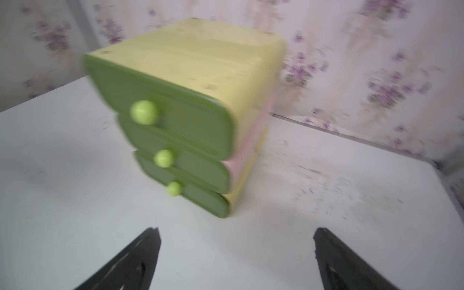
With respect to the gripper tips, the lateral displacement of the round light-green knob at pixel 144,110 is 94 mm to the left.
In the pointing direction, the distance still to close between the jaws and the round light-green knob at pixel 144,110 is 102 mm.
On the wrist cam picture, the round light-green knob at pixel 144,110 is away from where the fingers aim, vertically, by 42 mm up.
